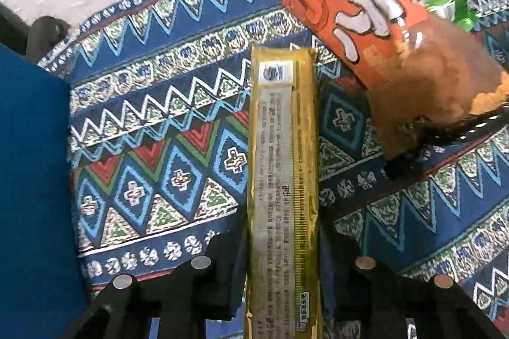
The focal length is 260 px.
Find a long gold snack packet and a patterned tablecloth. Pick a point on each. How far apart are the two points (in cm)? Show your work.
Long gold snack packet: at (282, 156), depth ≈ 12.1 cm
Patterned tablecloth: at (154, 113), depth ≈ 16.4 cm
Offset across the image ≈ 9.1 cm
Depth offset = 16.4 - 12.1 = 4.3 cm
Straight-line distance = √(offset across the image² + depth offset²) = √(9.1² + 4.3²) = 10.1 cm
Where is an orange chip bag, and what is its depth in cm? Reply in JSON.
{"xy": [389, 36], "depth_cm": 11.3}
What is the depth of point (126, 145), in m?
0.15
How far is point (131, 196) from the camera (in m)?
0.15
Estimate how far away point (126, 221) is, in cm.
14.1
